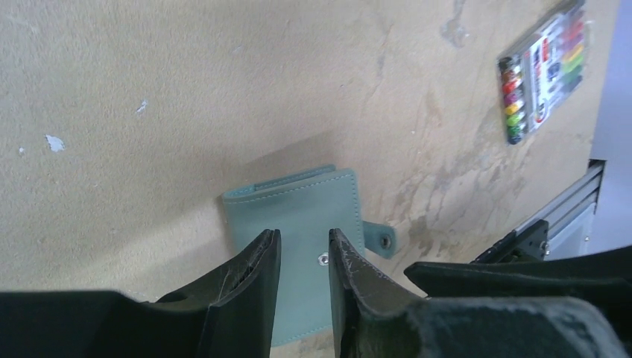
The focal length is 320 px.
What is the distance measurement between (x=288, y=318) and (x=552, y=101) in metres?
0.360

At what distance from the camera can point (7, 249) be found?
132 millimetres

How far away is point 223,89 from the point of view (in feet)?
0.542

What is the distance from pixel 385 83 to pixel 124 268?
195 millimetres

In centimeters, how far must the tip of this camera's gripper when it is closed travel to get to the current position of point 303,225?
3.1

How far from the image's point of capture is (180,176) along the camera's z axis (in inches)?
6.45

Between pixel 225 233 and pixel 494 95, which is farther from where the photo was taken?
pixel 494 95

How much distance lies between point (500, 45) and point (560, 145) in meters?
0.218

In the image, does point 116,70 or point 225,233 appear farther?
point 225,233

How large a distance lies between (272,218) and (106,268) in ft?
0.274

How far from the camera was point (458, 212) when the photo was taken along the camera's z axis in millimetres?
324

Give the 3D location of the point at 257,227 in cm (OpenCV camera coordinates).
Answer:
(-3.4, 2.4, 17.3)

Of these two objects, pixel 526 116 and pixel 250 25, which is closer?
pixel 250 25

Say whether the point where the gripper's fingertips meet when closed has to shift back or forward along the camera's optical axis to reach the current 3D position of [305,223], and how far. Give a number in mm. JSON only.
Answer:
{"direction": "forward", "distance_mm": 31}

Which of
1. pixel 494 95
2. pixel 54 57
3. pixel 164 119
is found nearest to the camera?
pixel 54 57

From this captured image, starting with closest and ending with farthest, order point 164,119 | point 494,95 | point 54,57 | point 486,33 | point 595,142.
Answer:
point 54,57 < point 164,119 < point 486,33 < point 494,95 < point 595,142

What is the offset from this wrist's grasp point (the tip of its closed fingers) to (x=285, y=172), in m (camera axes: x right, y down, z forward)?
(-0.014, -0.031, 0.050)

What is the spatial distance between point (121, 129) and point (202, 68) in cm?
4.7

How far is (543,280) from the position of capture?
15.1cm

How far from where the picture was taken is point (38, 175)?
5.18 inches

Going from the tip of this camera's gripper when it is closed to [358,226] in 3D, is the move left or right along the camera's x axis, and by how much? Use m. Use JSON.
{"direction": "right", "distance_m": 0.029}

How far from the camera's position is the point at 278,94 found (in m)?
0.183

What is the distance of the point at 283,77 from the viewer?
182 mm

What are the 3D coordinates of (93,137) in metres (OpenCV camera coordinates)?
(-0.100, -0.020, 0.139)

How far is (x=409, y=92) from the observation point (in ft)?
0.792

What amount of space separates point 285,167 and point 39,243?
0.122 metres

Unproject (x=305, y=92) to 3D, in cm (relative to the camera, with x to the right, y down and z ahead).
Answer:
(-0.9, -5.4, 19.3)
